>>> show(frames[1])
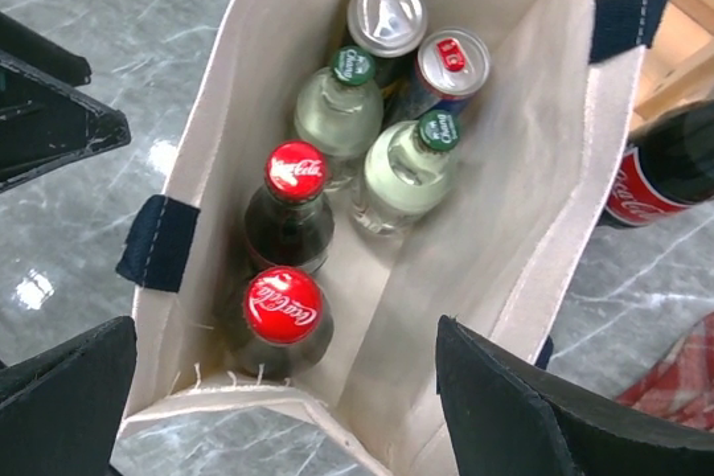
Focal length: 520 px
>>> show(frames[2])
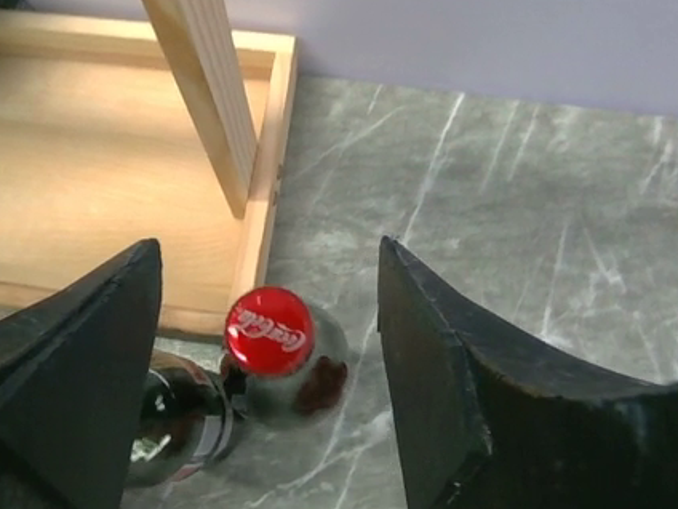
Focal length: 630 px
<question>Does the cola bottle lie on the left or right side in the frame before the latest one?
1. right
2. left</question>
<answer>1</answer>
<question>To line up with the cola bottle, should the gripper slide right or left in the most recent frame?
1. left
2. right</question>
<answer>1</answer>
